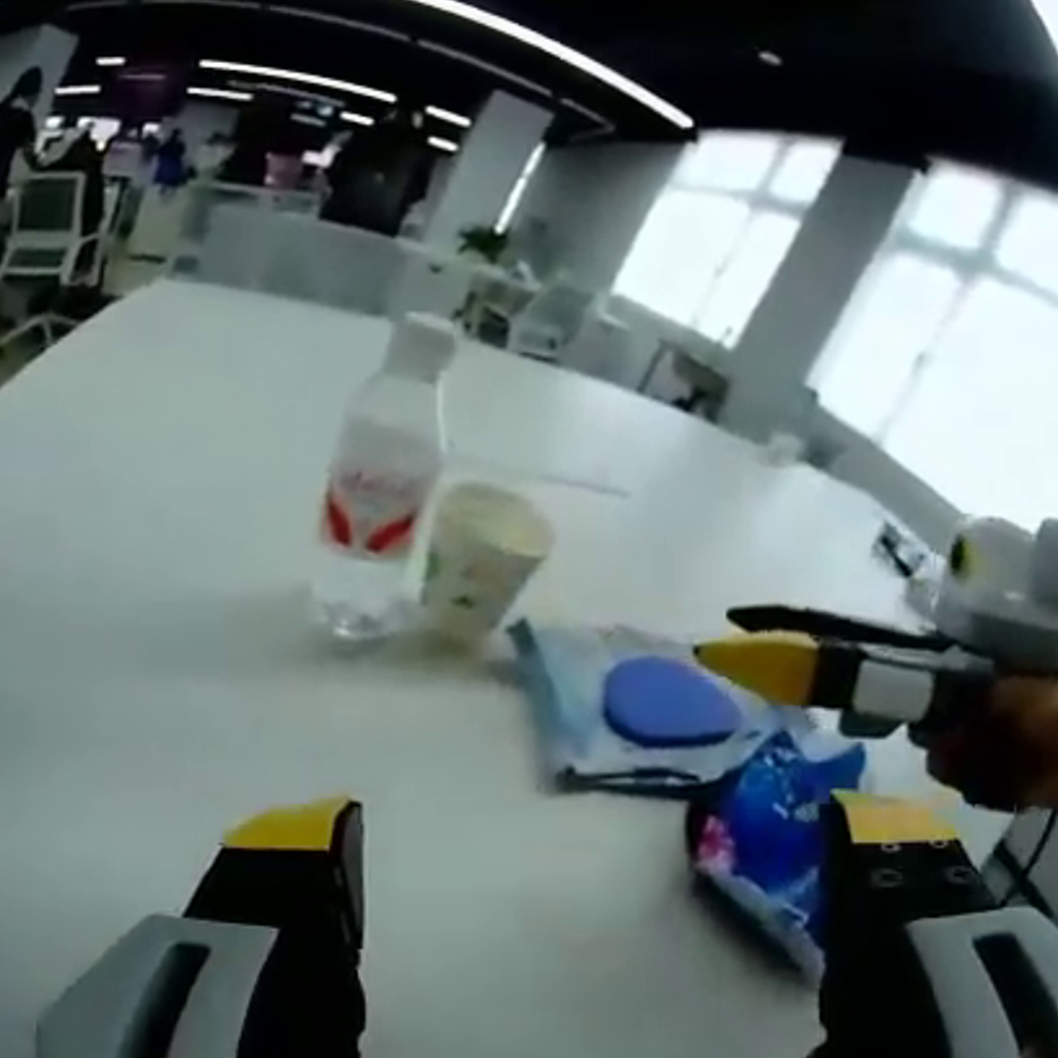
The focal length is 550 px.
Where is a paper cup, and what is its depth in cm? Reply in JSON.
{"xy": [493, 540], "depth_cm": 28.5}
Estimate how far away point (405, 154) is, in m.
1.935
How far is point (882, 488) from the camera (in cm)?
240.1
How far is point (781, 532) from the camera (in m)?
0.864
